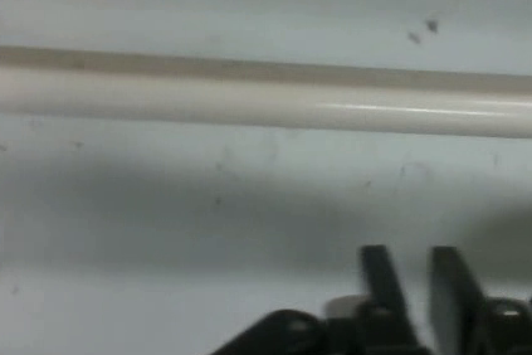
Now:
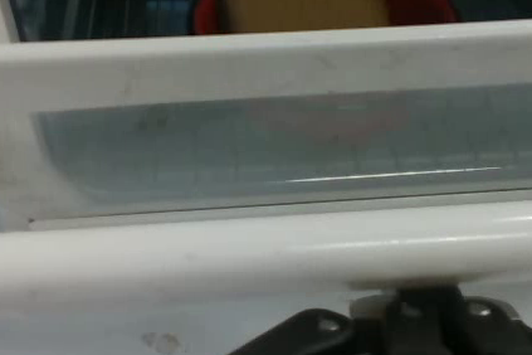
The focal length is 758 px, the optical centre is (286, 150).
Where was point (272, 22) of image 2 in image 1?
out of view
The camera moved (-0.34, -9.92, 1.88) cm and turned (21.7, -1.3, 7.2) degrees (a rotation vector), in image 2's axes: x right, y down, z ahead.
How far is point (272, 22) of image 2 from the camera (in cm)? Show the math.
In image 1: out of view, so can't triangulate
Depth by eye ≈ 43.3 cm
